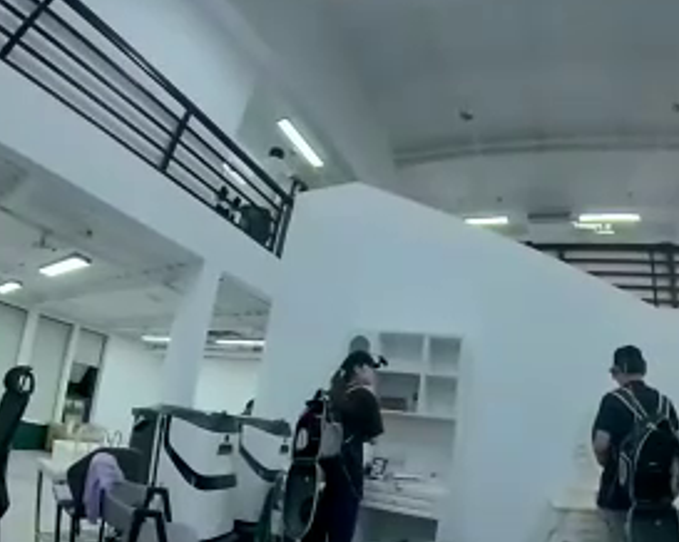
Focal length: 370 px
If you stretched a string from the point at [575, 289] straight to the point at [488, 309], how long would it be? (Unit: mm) 741 mm
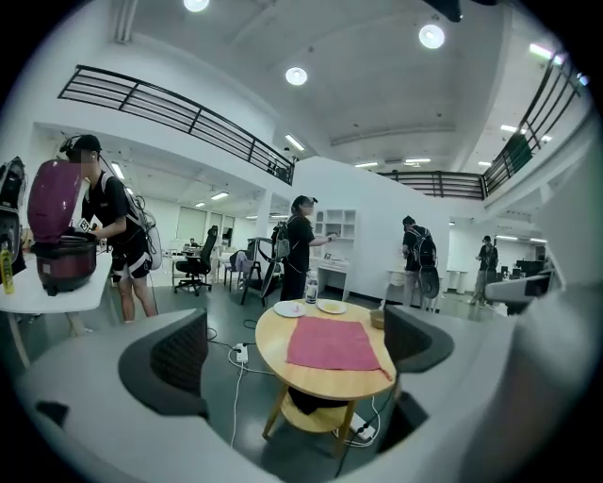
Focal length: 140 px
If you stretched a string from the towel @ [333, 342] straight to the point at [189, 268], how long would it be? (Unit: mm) 2612 mm
